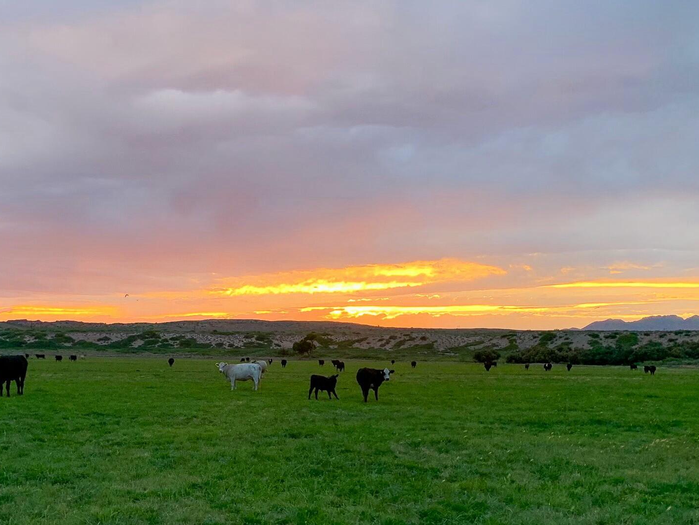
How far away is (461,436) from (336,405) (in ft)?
28.1

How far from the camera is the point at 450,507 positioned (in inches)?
394

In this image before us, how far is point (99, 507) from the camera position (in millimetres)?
9568

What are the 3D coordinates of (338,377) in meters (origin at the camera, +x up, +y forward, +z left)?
(-9.04, 43.52, 0.87)

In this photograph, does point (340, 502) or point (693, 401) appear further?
point (693, 401)

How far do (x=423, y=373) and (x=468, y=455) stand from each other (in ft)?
124

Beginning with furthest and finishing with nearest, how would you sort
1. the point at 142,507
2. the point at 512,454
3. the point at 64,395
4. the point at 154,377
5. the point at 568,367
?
1. the point at 568,367
2. the point at 154,377
3. the point at 64,395
4. the point at 512,454
5. the point at 142,507

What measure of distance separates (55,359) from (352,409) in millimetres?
60491

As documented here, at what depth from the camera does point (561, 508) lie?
10.1m

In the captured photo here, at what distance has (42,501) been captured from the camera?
32.6ft

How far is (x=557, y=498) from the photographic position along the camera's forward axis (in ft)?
34.7

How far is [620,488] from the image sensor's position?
1137cm

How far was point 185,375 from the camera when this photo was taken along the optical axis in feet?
144

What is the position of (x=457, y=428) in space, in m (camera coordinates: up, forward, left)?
(-5.49, 18.48, -3.56)

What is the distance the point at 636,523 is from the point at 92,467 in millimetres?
11093

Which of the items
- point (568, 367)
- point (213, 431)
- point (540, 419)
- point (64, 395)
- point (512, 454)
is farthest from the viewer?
point (568, 367)

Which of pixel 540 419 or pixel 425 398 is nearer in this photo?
pixel 540 419

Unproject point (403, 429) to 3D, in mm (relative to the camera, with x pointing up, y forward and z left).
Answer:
(-5445, 18154, -1757)

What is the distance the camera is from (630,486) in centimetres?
1156

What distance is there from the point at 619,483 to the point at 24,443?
15.0 m

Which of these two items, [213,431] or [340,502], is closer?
[340,502]

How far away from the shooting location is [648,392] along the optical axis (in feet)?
104

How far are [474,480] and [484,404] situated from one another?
46.8 ft
